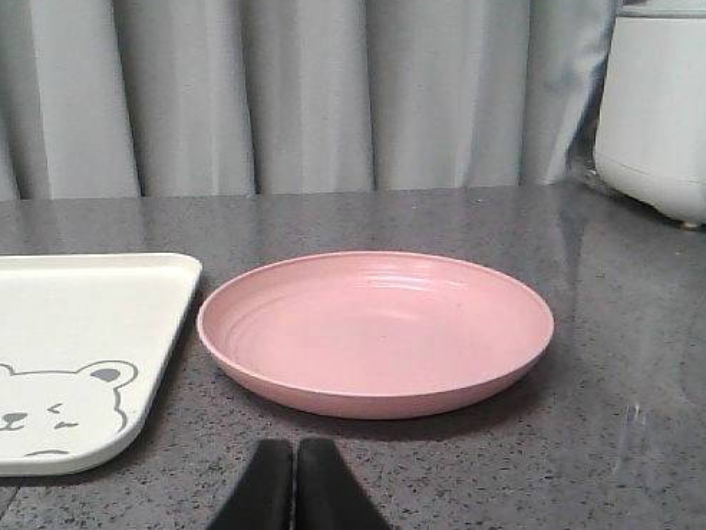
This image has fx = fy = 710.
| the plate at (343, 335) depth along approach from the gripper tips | 29.4 cm. |
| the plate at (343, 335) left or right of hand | Right. |
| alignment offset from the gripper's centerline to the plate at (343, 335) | Right by 3.2 cm and down by 9.4 cm. |
